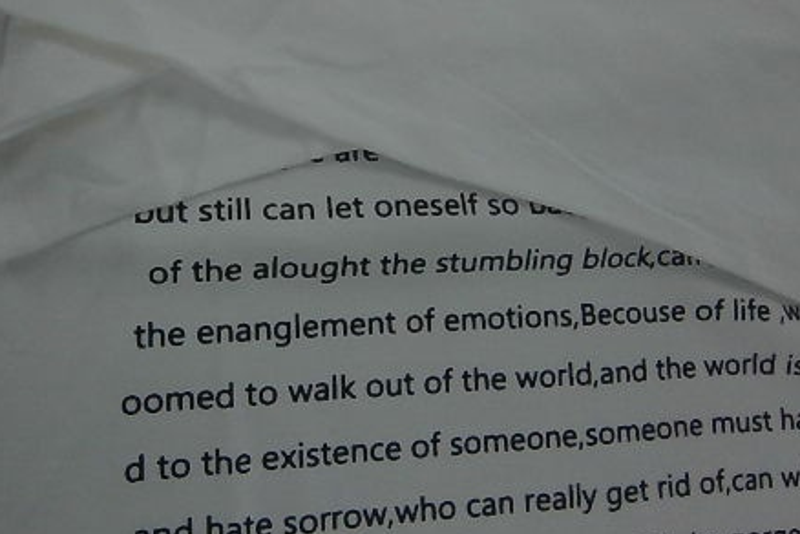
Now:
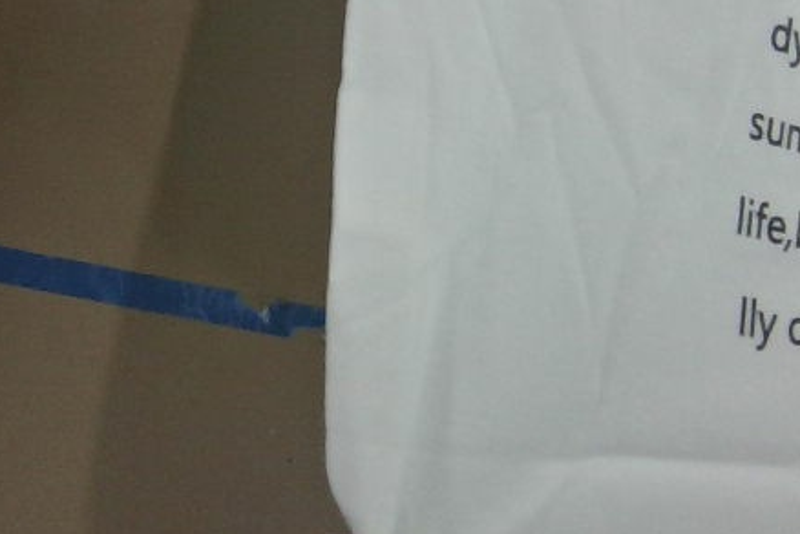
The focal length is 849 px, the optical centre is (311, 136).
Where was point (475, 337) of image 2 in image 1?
out of view
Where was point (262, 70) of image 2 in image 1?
out of view
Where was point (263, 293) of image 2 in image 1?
out of view
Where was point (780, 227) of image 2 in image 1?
out of view
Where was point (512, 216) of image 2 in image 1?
out of view
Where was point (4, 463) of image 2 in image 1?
out of view
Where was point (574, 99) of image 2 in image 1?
out of view
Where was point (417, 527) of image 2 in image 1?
out of view
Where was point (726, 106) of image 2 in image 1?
out of view
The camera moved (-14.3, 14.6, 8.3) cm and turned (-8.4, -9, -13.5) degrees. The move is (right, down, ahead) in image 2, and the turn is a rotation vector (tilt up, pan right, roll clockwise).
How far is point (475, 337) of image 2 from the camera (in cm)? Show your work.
Match in image 1: out of view, so can't triangulate
Estimated depth ≈ 19.1 cm
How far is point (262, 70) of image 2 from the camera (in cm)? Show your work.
Match in image 1: out of view, so can't triangulate
Estimated depth ≈ 22.9 cm
